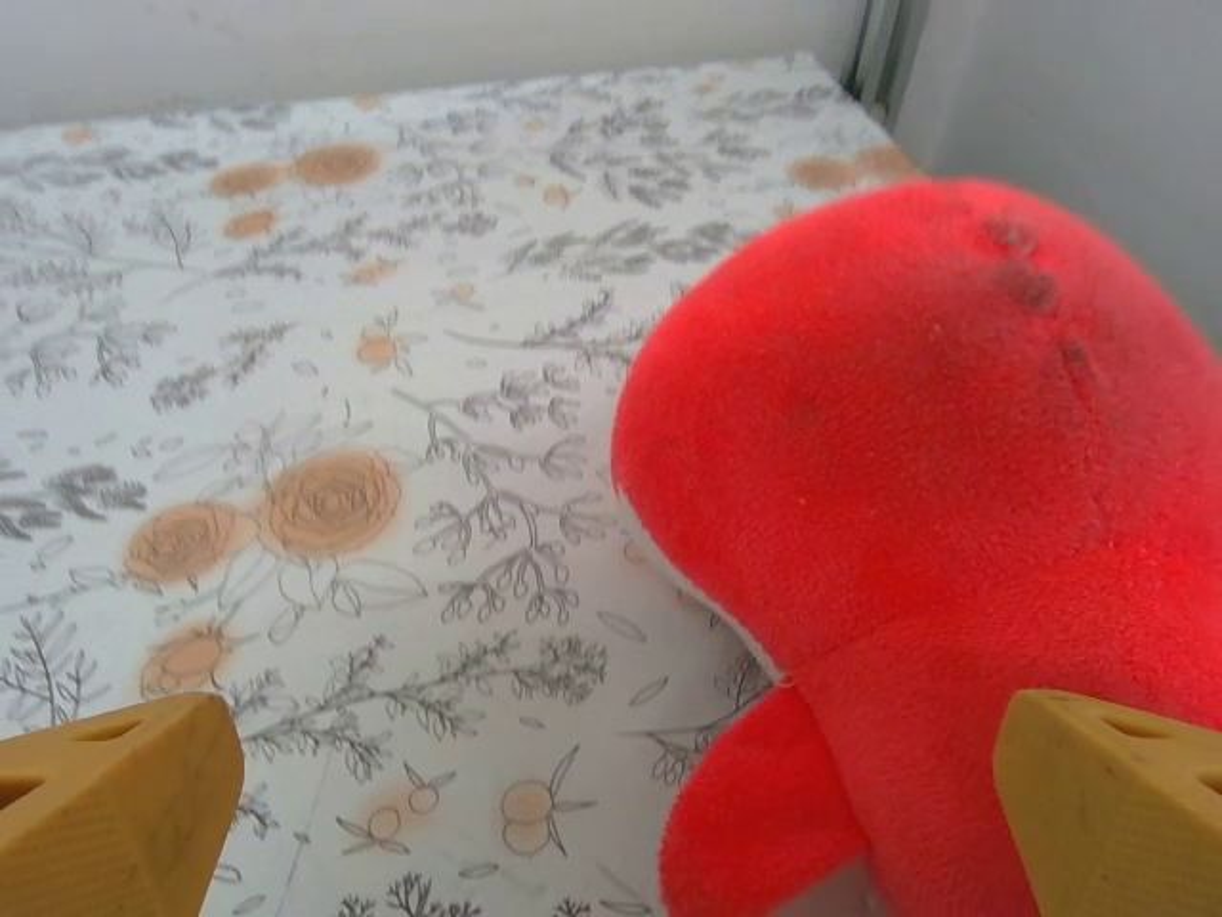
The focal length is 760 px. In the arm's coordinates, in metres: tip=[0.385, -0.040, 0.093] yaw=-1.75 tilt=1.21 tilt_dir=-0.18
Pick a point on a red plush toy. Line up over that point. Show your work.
Red plush toy: at (917, 516)
Where the gripper would land: (623, 892)
Gap right in the image ~ 0.052 m
Gap up in the image ~ 0.041 m
Image right, in the arm's axes = (cos(yaw), sin(yaw)) = (cos(-1.75), sin(-1.75)) = (-0.178, -0.984)
Image up, in the arm's axes = (-sin(yaw), cos(yaw)) = (0.984, -0.178)
Move = gap right * image right + gap up * image up = 0.052 * (-0.178, -0.984) + 0.041 * (0.984, -0.178) = (0.031, -0.058) m
Goal = tip + move = (0.385, -0.040) + (0.031, -0.058) = (0.416, -0.098) m
Length of the move = sqrt(0.031**2 + (-0.058)**2) = 0.066 m
Lined up before the move (within 0.02 m)? 0.066 >= 0.02, so no
